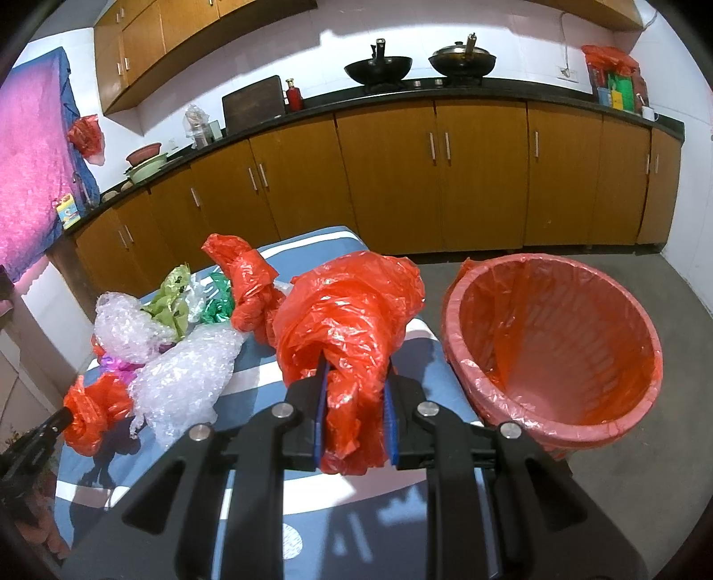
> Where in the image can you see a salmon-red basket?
x=553, y=348
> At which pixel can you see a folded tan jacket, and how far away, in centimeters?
Folded tan jacket not visible
